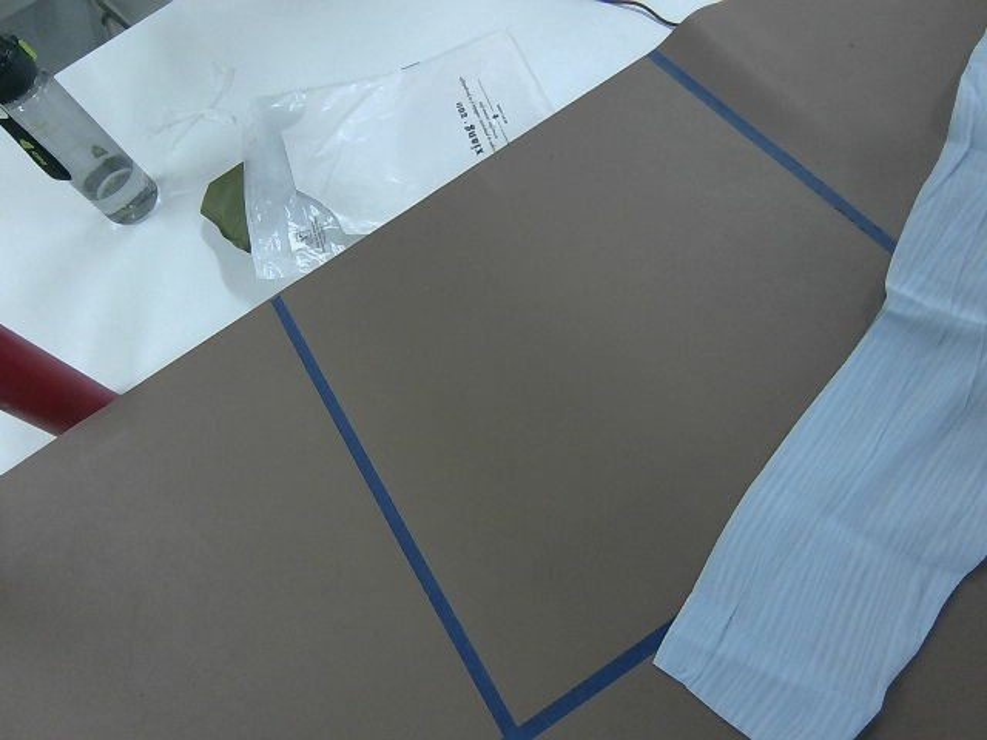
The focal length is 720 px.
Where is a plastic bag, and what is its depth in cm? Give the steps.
Location: (341, 158)
Endpoints: (245, 196), (549, 111)
Apparent size = sqrt((549 - 245)**2 + (196 - 111)**2) = 316 px
Actual size ~ 33.6 cm
Depth = focal length * actual size / apparent size = 720 * 33.6 / 316 = 76.6 cm
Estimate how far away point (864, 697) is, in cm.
39.2
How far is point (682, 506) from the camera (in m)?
0.463
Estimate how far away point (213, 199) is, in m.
0.790
